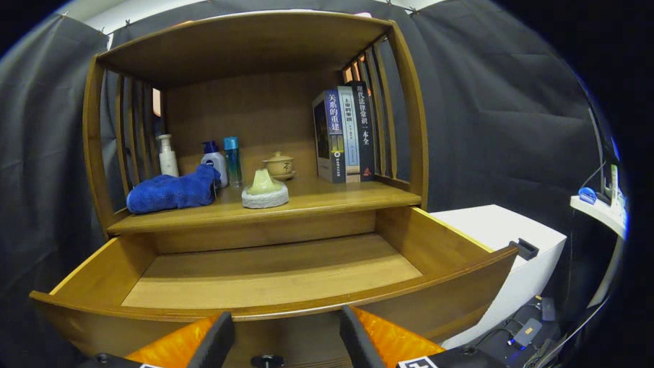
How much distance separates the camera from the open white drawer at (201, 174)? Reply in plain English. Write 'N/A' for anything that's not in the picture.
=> N/A
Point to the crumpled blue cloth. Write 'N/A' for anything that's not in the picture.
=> (172, 190)
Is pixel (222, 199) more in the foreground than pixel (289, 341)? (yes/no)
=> No
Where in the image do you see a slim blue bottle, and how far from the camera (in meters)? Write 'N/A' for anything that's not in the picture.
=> (232, 161), 0.572 meters
